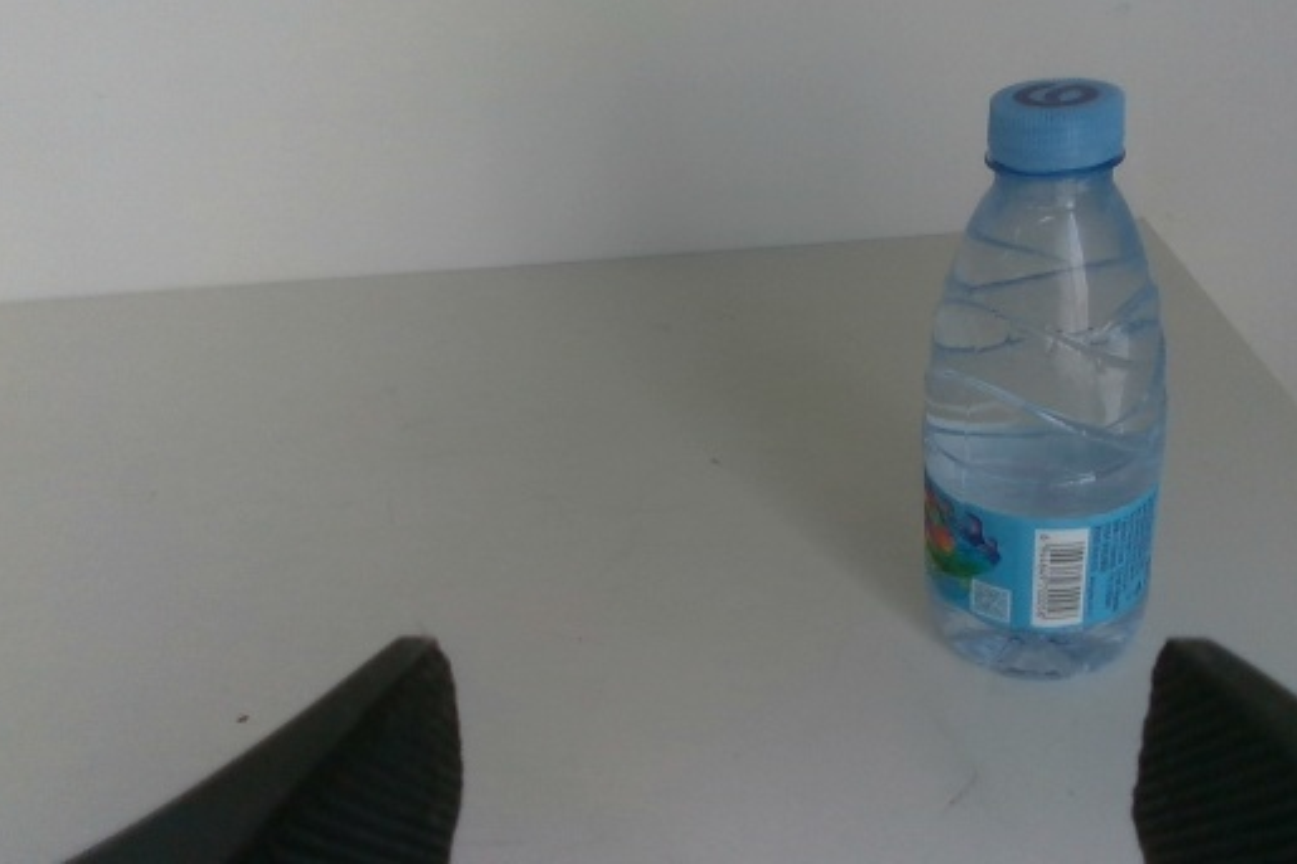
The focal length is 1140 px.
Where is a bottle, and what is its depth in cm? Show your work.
Location: (1048, 396)
Edge pixels: (1045, 81), (1045, 676)
Apparent size = 676 − 81 = 595 px
True size ≈ 16.9 cm
Depth = focal length × true size / apparent size = 1140 × 16.9 / 595 = 32.4 cm
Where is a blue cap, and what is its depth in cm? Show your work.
Location: (1053, 117)
Edge pixels: (991, 125), (1121, 125)
Apparent size = 1121 − 991 = 130 px
True size ≈ 3.0 cm
Depth = focal length × true size / apparent size = 1140 × 3.0 / 130 = 26.3 cm
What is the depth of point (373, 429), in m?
0.498
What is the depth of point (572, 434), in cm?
48.3
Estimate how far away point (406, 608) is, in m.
0.392
